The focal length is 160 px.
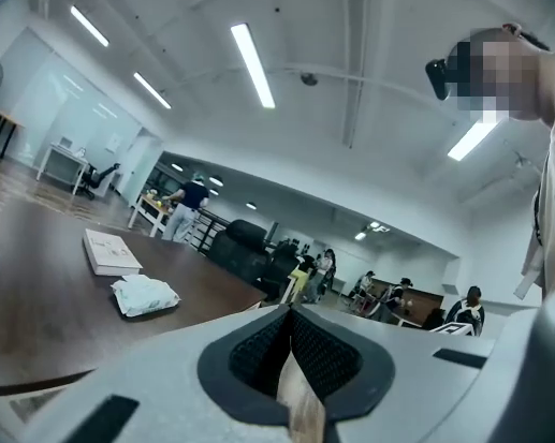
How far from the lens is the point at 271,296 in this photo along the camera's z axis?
2.00 meters

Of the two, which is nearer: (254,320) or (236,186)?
(254,320)

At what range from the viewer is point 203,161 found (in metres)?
3.80

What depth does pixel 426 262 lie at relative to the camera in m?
3.19

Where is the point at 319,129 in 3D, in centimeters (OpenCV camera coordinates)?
(86.1, -194.1, 308.4)

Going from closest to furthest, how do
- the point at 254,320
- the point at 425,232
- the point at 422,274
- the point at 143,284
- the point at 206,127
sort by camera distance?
the point at 254,320 → the point at 143,284 → the point at 425,232 → the point at 422,274 → the point at 206,127

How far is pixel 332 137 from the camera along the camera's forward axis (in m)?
3.03

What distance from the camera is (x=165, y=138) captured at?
4235 millimetres

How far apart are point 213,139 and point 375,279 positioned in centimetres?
607.9

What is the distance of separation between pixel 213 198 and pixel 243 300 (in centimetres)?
543.0

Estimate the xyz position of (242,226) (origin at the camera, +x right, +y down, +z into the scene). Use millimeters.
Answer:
(-271, 41, 1233)

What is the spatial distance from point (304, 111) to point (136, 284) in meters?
3.52

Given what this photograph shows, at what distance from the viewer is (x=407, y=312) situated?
2.92 meters

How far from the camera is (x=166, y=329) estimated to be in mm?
338

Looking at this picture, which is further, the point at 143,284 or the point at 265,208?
the point at 265,208

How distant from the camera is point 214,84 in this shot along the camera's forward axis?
9.817 ft

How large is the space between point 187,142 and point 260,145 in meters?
2.42

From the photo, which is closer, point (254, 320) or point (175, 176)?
point (254, 320)

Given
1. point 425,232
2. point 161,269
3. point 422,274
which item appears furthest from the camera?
point 422,274

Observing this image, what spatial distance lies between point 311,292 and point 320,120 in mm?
4141

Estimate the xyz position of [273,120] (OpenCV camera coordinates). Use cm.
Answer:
(-11.5, -236.1, 345.9)

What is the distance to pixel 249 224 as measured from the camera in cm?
125.2

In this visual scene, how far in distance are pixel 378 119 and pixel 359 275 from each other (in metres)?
4.15
